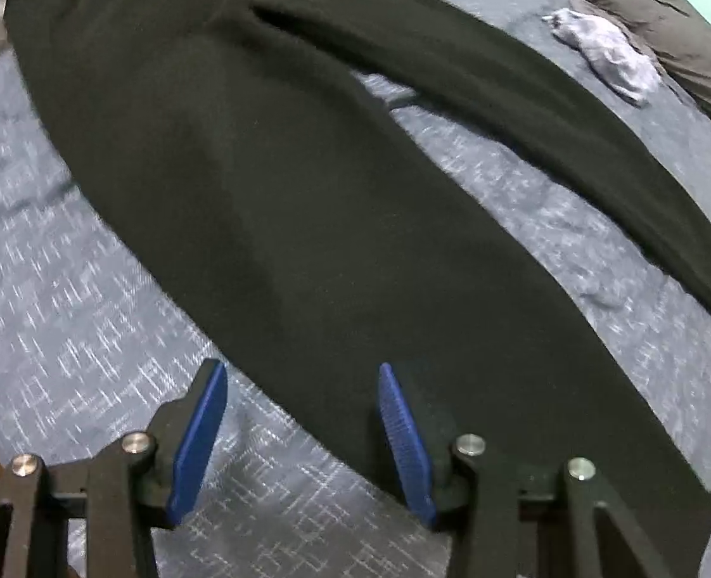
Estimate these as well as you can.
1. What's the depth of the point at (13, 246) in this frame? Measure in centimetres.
Somewhere near 17.1 cm.
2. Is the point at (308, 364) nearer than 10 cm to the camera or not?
No.
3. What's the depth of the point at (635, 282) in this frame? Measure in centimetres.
Roughly 27.6 cm.
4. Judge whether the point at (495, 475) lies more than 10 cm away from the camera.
No.
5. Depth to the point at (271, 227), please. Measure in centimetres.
Looks like 21.1 cm.
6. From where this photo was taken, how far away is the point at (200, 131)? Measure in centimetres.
About 22.6 cm.
